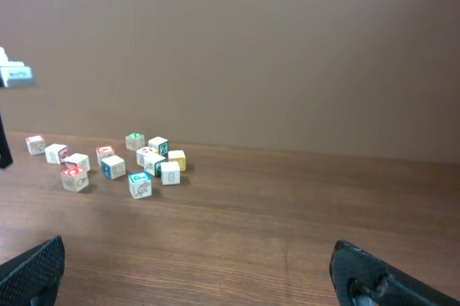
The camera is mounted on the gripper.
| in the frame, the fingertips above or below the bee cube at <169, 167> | below |
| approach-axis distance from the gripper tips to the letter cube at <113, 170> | 353 millimeters |
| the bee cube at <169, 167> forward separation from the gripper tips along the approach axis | 345 millimeters |
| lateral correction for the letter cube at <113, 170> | left |
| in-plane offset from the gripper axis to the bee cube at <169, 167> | 51 millimeters left, 147 millimeters down |
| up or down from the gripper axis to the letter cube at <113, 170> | down |
